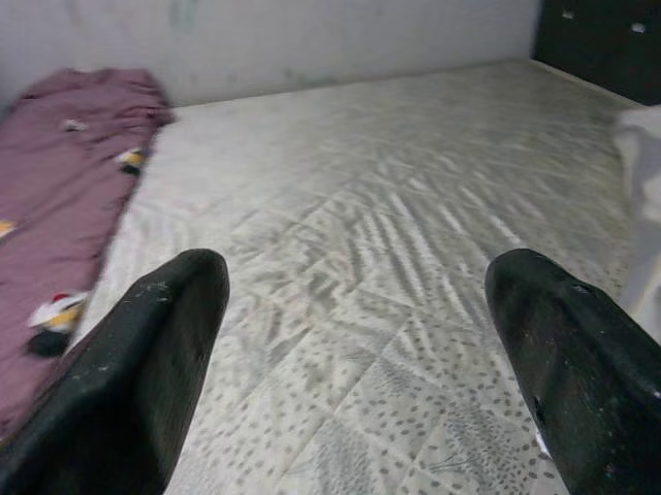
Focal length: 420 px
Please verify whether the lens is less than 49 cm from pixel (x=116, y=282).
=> no
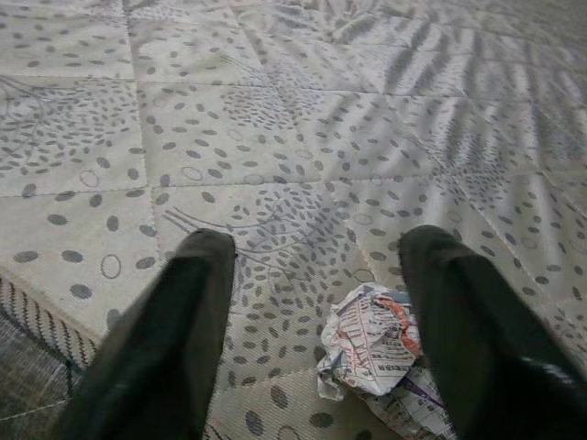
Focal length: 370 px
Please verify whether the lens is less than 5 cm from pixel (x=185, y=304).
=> no
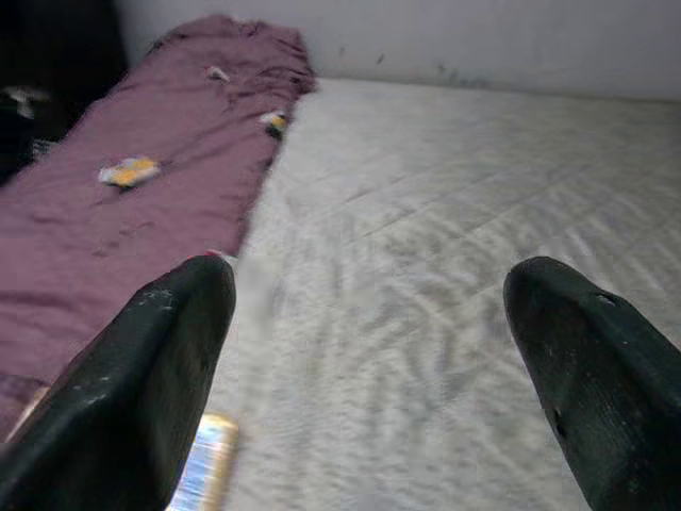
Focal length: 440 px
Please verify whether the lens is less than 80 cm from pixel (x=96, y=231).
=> yes
